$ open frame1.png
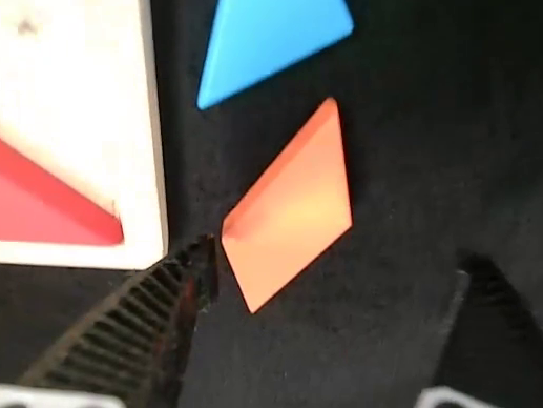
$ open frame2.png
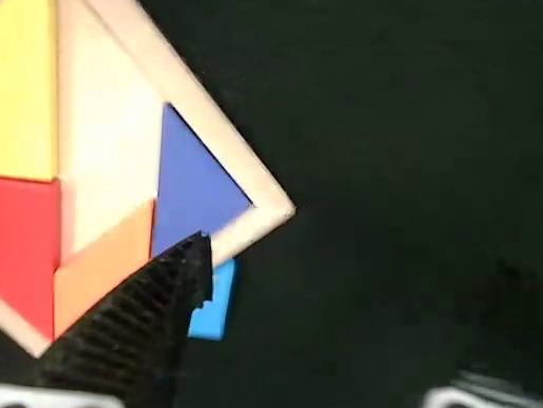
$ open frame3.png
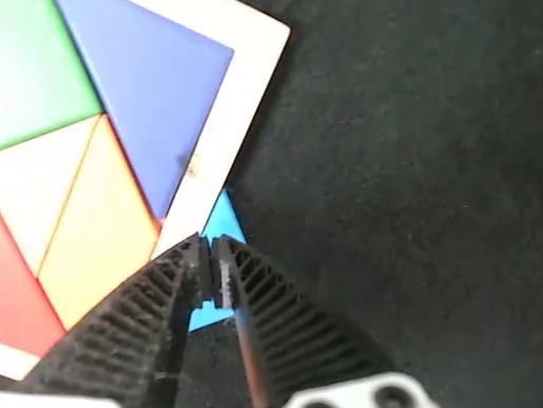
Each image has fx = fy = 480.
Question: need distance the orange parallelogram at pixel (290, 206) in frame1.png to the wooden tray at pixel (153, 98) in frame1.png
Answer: 0.042 m.

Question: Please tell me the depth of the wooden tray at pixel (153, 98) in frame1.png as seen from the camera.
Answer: 0.103 m.

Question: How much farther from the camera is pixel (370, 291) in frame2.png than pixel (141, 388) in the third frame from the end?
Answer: 0.124 m.

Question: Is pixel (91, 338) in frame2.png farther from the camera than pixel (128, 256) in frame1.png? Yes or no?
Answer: No.

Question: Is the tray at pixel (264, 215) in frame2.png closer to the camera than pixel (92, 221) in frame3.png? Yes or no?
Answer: No.

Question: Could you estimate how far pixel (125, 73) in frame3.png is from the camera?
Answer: 0.118 m.

